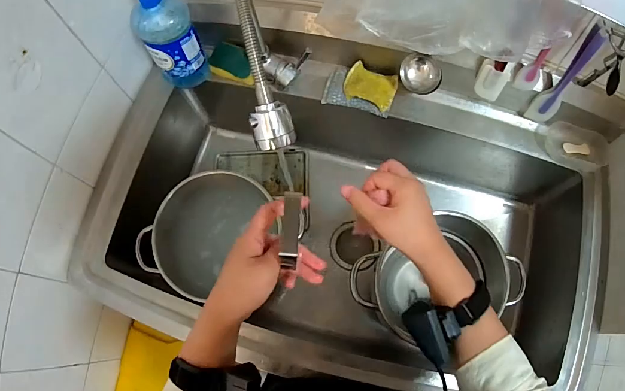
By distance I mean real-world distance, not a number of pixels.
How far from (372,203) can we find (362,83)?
32.3 cm

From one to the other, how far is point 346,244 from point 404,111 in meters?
0.337

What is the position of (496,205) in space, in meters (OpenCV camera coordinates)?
(0.441, 0.026, 0.803)

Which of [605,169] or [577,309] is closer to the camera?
[577,309]

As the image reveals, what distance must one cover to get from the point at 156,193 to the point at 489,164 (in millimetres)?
706

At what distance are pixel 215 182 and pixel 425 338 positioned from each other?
438 millimetres

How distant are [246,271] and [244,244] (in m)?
0.028

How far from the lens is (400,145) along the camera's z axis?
771 mm

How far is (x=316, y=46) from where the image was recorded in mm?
659

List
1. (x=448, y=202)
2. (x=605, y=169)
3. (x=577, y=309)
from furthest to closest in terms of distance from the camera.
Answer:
1. (x=448, y=202)
2. (x=605, y=169)
3. (x=577, y=309)

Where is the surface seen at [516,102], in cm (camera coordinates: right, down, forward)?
(40.4, -18.1, 62.8)

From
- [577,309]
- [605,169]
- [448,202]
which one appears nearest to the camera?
[577,309]

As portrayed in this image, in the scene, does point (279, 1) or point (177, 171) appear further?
point (177, 171)

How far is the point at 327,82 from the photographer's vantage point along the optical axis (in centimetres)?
65.8

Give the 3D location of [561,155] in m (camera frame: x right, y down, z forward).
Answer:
(0.484, -0.076, 0.594)

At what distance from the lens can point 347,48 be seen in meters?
0.647

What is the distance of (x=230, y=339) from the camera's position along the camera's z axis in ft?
1.094

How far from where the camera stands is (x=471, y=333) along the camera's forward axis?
335 mm

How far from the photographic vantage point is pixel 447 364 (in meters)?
0.339

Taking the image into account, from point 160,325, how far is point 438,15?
615 mm

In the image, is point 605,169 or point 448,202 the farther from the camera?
point 448,202

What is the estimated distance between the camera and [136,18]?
52.0 centimetres

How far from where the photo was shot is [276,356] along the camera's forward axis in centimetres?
52.4
